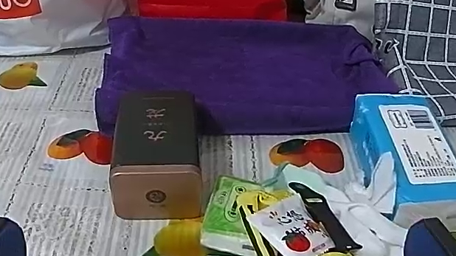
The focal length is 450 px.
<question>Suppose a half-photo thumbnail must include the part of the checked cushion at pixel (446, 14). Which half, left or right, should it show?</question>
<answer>right</answer>
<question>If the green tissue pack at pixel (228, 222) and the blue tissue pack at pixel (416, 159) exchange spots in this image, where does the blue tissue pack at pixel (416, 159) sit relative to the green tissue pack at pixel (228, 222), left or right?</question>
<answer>left</answer>
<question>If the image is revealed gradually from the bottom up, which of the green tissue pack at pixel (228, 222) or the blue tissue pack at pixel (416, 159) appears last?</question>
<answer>the blue tissue pack</answer>
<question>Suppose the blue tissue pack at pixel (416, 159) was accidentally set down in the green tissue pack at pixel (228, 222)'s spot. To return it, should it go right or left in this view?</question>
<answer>right</answer>
